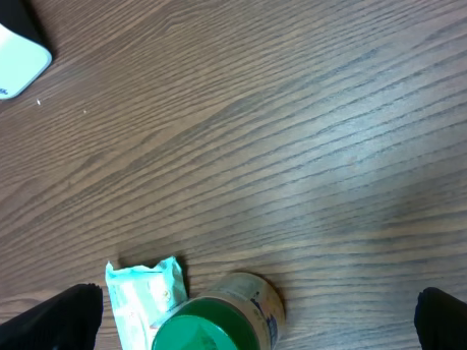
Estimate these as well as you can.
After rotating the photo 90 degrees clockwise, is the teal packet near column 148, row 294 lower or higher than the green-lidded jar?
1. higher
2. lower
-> 1
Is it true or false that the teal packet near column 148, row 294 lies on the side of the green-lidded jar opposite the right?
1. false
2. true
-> 2
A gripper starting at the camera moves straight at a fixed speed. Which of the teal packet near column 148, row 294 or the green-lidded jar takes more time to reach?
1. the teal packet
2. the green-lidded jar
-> 1
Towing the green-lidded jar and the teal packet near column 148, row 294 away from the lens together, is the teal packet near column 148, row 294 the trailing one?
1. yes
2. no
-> 2
